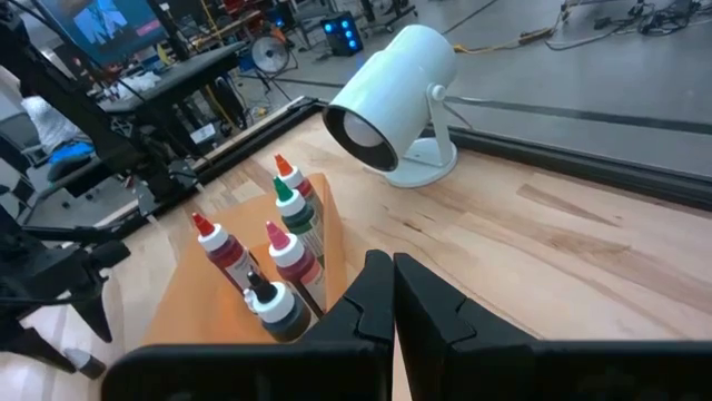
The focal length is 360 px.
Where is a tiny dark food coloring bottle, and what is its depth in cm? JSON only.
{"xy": [283, 312], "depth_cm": 25.3}
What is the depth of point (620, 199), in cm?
33.9
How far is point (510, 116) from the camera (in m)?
2.247
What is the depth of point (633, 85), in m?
2.008
